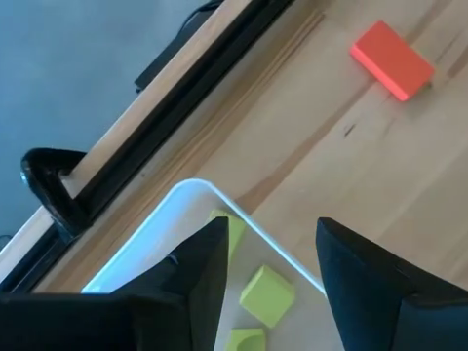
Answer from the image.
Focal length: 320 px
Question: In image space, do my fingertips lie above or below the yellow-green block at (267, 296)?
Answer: above

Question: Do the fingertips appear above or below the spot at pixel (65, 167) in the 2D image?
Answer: below

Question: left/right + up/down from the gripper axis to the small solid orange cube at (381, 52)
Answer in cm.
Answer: right: 9 cm, then up: 6 cm

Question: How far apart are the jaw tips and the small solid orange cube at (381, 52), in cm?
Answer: about 20 cm

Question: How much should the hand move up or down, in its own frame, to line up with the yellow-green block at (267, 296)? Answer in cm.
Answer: down: 11 cm

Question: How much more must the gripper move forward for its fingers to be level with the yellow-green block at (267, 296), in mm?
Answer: about 92 mm

